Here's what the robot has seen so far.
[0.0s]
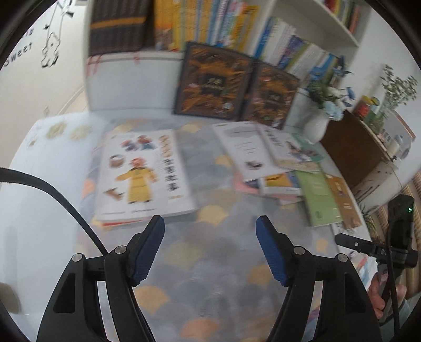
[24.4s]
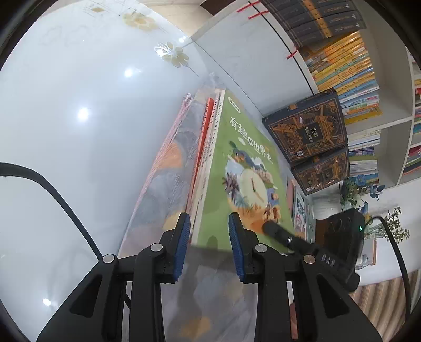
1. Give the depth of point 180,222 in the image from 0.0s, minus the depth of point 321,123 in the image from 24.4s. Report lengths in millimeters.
-83 mm
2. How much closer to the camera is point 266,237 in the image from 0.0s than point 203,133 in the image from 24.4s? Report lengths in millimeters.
121 mm
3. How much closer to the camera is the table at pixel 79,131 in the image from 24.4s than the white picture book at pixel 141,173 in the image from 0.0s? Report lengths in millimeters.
181 mm
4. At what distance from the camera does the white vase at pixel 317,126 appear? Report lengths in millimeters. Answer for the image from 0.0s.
Roughly 541 mm
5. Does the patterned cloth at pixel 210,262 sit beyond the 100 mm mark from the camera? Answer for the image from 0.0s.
Yes
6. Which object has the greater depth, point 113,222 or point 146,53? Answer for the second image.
Point 146,53
